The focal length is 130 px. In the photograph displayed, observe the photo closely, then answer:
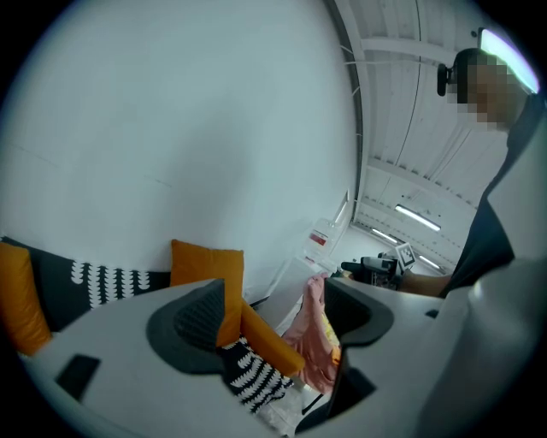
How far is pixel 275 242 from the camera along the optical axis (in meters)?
1.045

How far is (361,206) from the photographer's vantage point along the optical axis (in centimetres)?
421.5

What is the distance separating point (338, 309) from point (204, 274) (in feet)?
1.773

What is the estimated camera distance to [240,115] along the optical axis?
418mm

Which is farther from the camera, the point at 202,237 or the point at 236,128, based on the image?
the point at 202,237

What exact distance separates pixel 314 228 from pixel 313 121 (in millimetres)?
948

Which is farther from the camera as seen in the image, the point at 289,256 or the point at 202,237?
the point at 289,256

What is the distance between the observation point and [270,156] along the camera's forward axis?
0.623 meters

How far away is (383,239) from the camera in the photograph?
464.1 centimetres

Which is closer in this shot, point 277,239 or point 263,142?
point 263,142

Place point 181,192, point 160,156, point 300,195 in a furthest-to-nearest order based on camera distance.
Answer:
point 300,195 → point 181,192 → point 160,156

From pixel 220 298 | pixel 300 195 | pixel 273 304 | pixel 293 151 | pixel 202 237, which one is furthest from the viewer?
pixel 273 304

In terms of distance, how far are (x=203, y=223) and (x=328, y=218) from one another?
1.938 meters

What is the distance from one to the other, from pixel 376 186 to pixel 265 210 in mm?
3219

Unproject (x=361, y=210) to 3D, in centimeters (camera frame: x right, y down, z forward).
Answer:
(347.9, -28.7, 461.5)

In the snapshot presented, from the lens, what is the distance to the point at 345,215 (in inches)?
159.96

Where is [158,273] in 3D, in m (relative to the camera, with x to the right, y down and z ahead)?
(-0.489, 0.234, 0.411)

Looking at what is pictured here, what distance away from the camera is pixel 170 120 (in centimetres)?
26.5

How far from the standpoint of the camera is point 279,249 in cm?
116.2

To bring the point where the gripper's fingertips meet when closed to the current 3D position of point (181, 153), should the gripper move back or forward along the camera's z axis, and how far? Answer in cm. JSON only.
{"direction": "forward", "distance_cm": 22.9}

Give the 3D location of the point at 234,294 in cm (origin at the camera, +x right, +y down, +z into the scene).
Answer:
(-19.2, 37.2, 55.7)

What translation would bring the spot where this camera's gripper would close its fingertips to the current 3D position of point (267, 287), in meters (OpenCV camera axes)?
(-0.083, 0.762, 1.286)

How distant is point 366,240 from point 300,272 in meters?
5.503

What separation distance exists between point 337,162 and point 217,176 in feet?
4.470

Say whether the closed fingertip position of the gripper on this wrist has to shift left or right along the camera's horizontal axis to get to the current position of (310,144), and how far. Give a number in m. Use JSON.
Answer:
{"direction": "right", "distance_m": 0.249}

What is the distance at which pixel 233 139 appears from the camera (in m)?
0.451

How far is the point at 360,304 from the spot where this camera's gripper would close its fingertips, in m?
0.071
